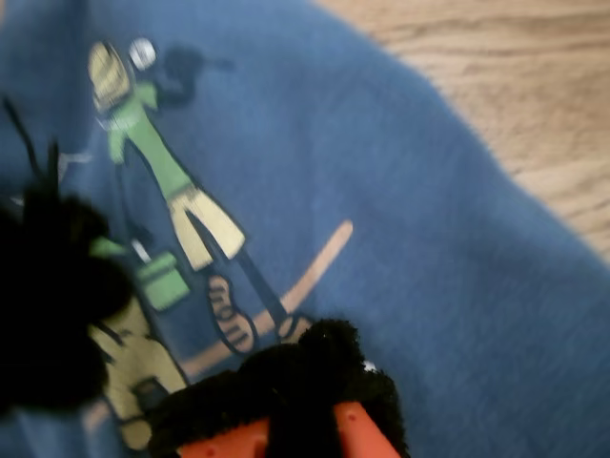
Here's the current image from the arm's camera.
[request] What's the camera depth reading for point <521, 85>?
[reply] Roughly 13 centimeters
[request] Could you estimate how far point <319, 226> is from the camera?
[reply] Roughly 13 centimeters
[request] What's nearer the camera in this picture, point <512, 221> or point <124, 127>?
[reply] Point <512, 221>
